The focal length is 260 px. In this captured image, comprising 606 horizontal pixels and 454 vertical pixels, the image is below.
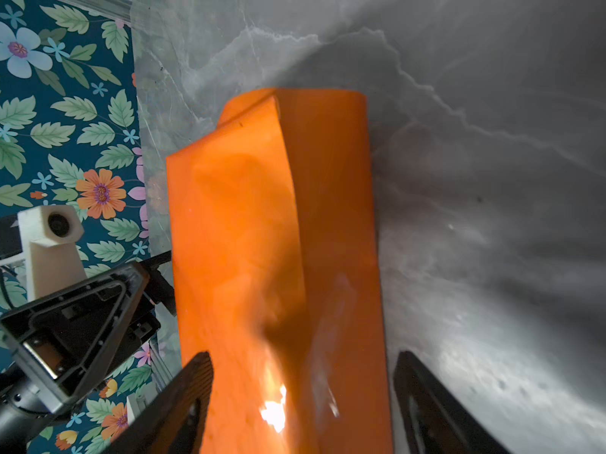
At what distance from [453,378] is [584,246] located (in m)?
0.078

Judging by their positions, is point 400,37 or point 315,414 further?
point 400,37

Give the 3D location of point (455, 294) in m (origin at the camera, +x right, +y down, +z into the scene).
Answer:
(0.072, 0.030, 0.122)

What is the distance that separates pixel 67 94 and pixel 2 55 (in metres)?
0.095

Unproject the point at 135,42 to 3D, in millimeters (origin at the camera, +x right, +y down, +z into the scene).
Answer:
(-346, -357, 511)

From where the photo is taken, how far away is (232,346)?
121 millimetres

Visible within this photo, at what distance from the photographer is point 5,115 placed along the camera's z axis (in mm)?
470

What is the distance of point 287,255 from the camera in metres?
0.101

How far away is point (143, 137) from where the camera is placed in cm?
52.8

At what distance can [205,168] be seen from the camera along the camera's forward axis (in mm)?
120

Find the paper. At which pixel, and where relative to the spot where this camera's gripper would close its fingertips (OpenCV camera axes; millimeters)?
[256,216], offset (-18, -52, 9)

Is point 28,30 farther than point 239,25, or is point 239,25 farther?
point 28,30

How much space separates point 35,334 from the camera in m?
0.157

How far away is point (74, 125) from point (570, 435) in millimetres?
787

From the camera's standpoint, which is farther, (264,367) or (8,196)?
(8,196)

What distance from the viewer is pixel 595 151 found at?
8.5 centimetres

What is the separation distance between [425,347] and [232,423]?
10.4 centimetres

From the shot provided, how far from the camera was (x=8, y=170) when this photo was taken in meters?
0.480
